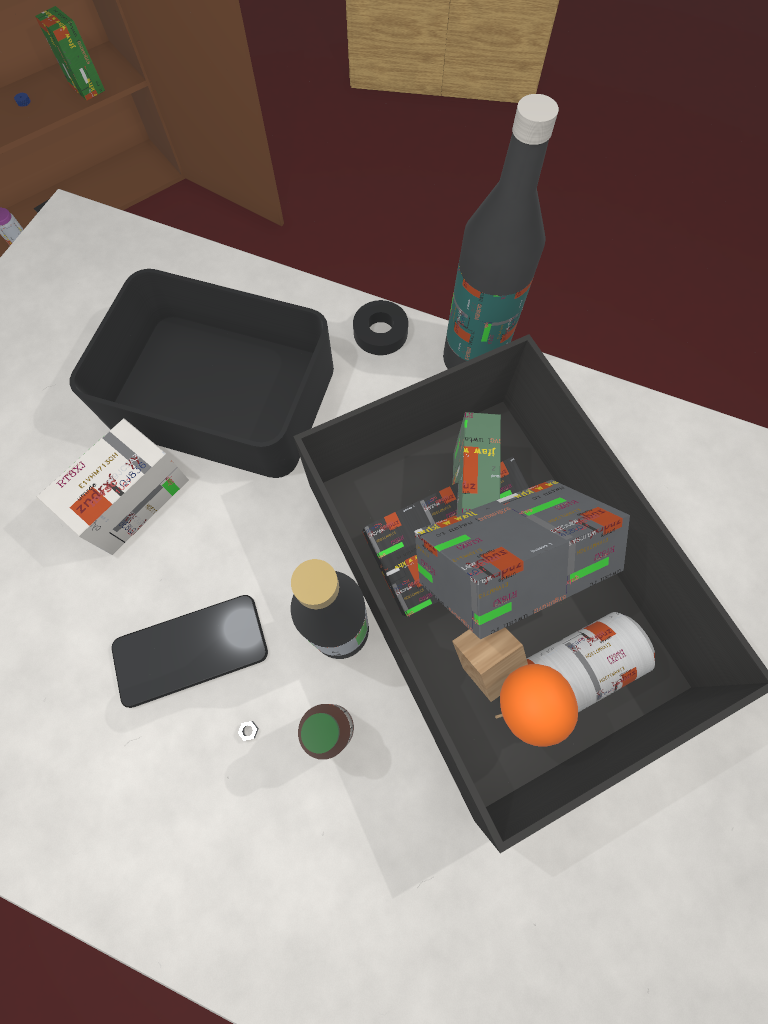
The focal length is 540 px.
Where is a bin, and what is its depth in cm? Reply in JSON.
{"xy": [208, 370], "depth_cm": 66.9}
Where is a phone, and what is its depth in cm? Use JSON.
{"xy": [188, 650], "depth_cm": 55.0}
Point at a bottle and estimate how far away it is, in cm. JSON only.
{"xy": [325, 730], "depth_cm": 43.4}
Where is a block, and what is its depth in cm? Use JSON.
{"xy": [490, 659], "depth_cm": 46.6}
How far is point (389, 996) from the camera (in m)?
0.46
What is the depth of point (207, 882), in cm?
48.9
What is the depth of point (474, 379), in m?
0.57
